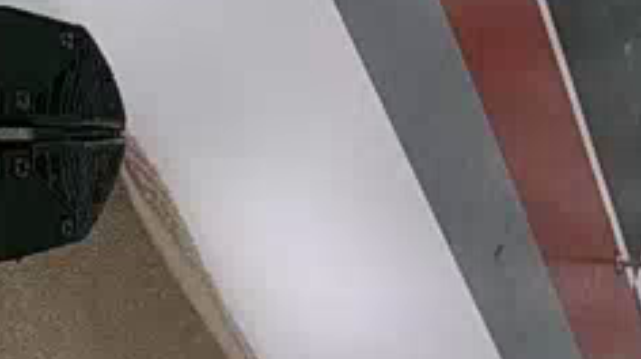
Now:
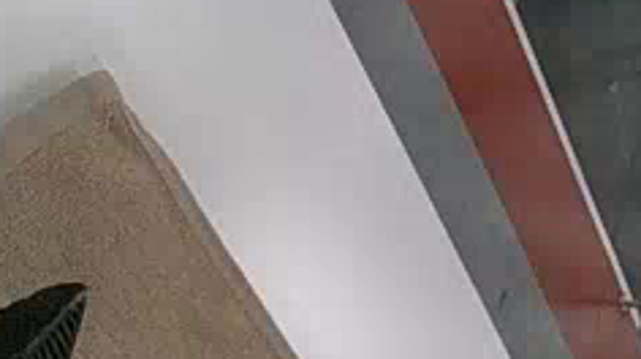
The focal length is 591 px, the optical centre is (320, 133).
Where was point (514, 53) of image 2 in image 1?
[528, 6]
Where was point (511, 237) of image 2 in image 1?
[511, 193]
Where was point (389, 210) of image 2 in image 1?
[360, 164]
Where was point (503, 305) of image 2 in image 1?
[497, 261]
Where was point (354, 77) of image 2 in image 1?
[328, 23]
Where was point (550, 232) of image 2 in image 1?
[550, 189]
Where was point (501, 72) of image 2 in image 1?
[512, 25]
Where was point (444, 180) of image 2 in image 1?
[445, 133]
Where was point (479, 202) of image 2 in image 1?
[480, 157]
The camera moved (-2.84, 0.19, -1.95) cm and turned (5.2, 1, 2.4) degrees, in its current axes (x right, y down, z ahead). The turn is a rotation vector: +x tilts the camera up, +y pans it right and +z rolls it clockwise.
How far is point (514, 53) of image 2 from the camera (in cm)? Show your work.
Match in image 1: (528, 6)
Lens distortion: small
Without the rotation = (528, 6) rotated by (-5.2, -1, -2.4) degrees = (509, 54)
Parallax in x = 509 - 514 = -5 px, too small to triangulate
Estimated depth ≈ 276.7 cm
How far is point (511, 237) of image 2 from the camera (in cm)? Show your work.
Match in image 1: (511, 193)
Lens distortion: small
Without the rotation = (511, 193) rotated by (-5.2, -1, -2.4) degrees = (506, 239)
Parallax in x = 506 - 511 = -5 px, too small to triangulate
Estimated depth ≈ 238.1 cm
